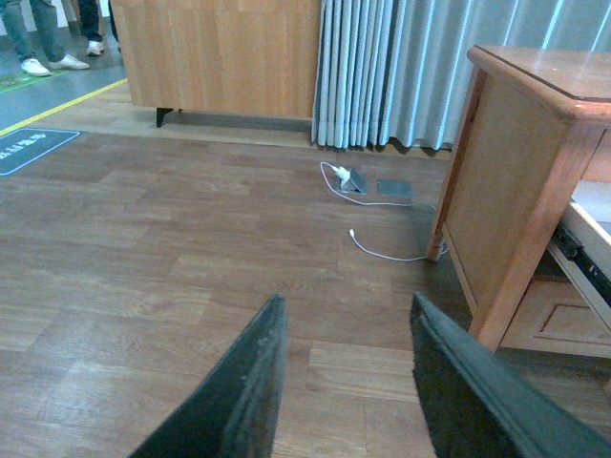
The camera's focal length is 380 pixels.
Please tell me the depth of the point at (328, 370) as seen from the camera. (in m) 0.731 meters
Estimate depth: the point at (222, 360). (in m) 0.074 meters
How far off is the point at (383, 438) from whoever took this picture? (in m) 0.621 meters
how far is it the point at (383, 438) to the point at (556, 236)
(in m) 0.409 meters
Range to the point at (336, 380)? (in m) 0.715 meters
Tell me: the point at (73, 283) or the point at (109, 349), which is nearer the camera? the point at (109, 349)
